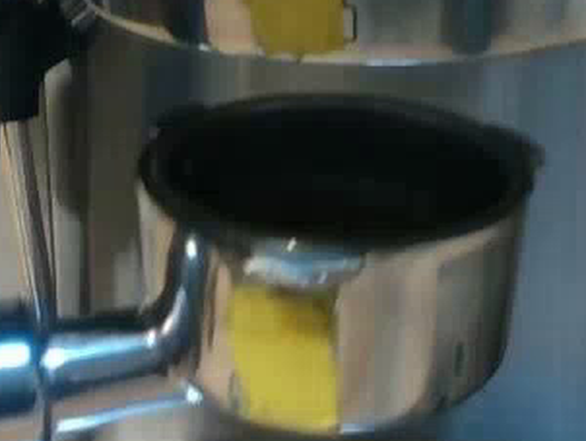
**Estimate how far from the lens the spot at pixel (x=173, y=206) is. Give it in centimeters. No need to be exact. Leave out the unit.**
19

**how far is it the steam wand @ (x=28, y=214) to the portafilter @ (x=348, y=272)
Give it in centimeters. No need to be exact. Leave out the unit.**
11

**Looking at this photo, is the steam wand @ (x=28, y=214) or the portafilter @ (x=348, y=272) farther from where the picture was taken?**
steam wand

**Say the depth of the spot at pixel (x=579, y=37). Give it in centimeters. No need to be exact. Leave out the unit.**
15

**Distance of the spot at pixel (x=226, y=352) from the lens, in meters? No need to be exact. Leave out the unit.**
0.19

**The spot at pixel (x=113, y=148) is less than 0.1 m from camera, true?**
No

